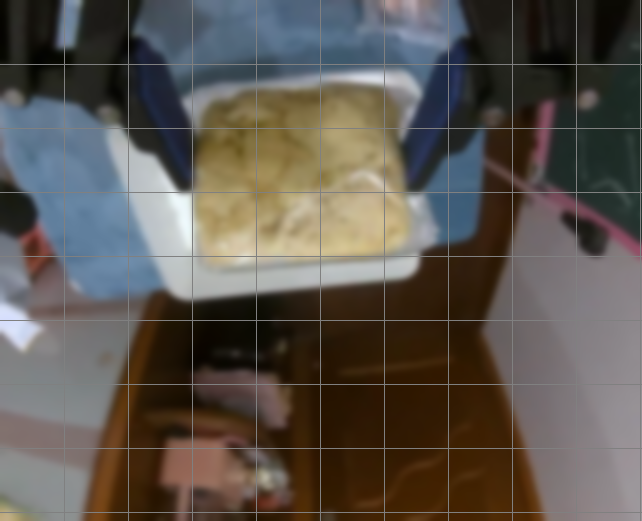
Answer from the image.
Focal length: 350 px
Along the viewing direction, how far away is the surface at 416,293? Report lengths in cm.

150.5 centimetres

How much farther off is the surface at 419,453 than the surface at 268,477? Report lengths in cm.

22.4 centimetres

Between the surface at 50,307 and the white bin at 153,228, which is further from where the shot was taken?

the surface at 50,307

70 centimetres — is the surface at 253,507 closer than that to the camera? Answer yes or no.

no

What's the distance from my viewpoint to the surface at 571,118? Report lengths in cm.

46.2 centimetres

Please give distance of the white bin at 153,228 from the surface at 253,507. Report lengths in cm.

101.1 centimetres

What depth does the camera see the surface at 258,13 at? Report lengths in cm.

30.5 centimetres

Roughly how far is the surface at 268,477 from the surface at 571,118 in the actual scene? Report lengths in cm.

121.6 centimetres

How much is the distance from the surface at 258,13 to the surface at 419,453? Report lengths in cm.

139.9 centimetres

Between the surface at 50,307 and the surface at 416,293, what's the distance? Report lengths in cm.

151.5 centimetres

